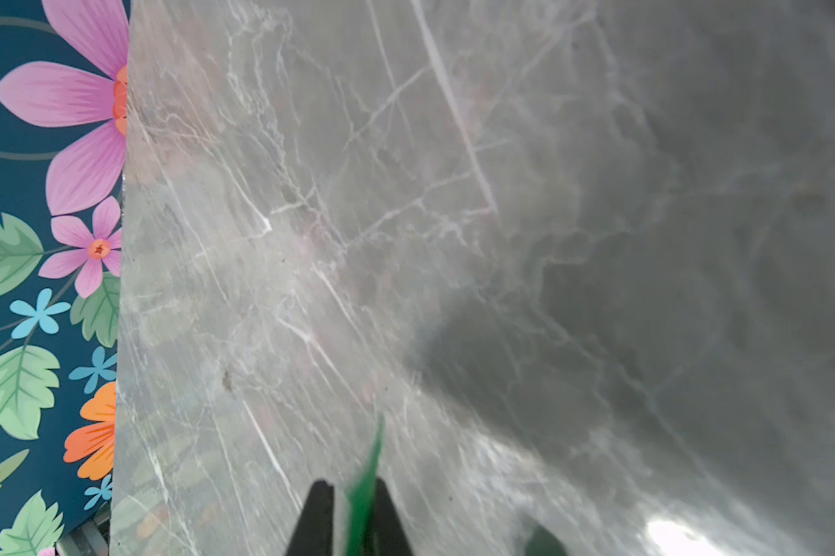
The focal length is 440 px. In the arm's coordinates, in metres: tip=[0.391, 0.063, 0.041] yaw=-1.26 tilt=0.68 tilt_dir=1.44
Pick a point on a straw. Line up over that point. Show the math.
Straw: pixel (372, 454)
Going straight down, the gripper lands at: (410, 442)
Gap right in the image ≈ -0.012 m
Gap up in the image ≈ -0.009 m
Image right, in the arm's axes = (cos(yaw), sin(yaw)) = (cos(-1.26), sin(-1.26)) = (0.306, -0.952)
Image up, in the arm's axes = (-sin(yaw), cos(yaw)) = (0.952, 0.306)
Move = gap right · image right + gap up · image up = -0.012 · (0.306, -0.952) + (-0.009) · (0.952, 0.306) = (-0.012, 0.009) m
New position = tip + move = (0.391, 0.063) + (-0.012, 0.009) = (0.379, 0.072) m
Distance to move = √((-0.012)² + 0.009²) = 0.015 m
Lined up before moving (within 0.02 m)? 0.015 < 0.02, so yes
